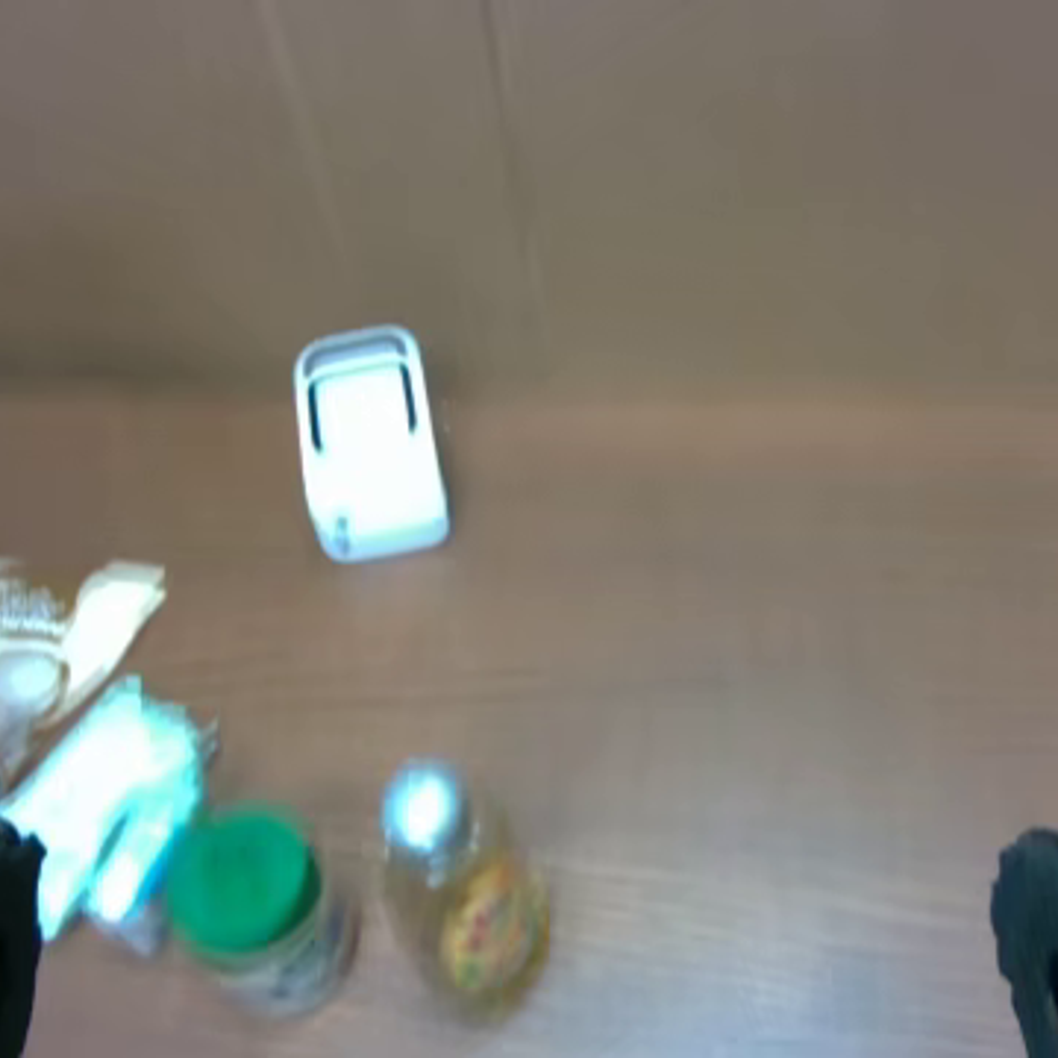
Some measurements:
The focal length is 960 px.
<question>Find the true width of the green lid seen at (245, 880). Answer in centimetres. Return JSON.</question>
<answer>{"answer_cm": 6.5}</answer>
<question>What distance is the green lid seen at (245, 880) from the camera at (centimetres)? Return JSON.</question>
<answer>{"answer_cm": 42.2}</answer>
